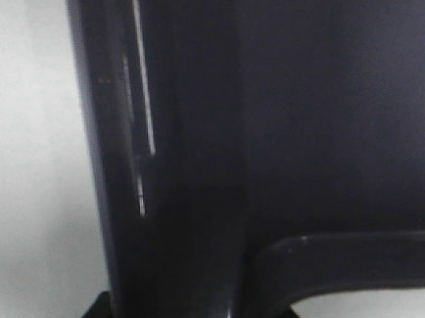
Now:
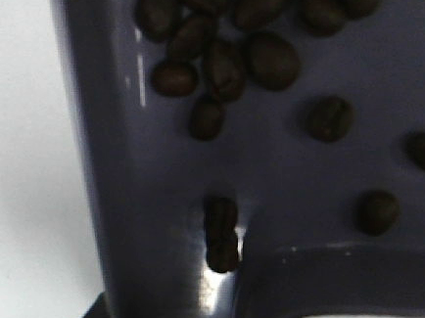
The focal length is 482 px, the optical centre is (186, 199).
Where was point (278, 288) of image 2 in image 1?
moved
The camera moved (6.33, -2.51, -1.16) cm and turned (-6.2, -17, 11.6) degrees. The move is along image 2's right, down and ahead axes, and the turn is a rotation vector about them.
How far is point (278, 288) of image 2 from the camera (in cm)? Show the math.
In image 1: it moved, so can't triangulate
Depth by eye ≈ 11.9 cm
